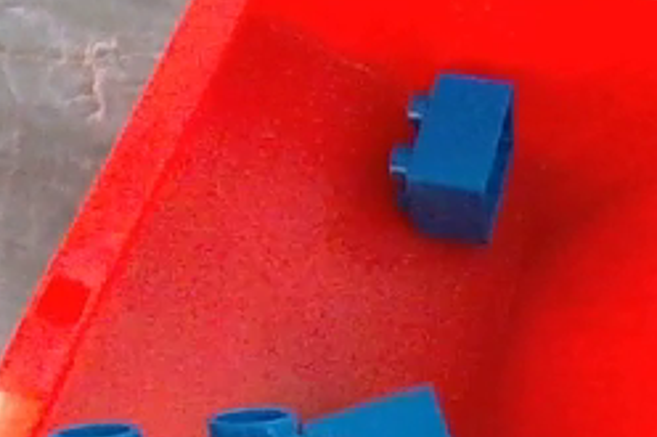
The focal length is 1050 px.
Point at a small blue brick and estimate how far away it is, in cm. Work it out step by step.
Pixel: (456, 157)
Edges: (439, 242), (463, 74)
Span in pixels = √((463 − 439)² + (242 − 74)²) = 170 px
Actual span ≈ 4.4 cm
Depth = focal length × actual span / span in pixels = 1050 × 4.4 / 170 = 27.2 cm
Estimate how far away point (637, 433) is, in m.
0.195
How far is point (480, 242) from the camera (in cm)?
26.9
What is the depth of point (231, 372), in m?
0.249
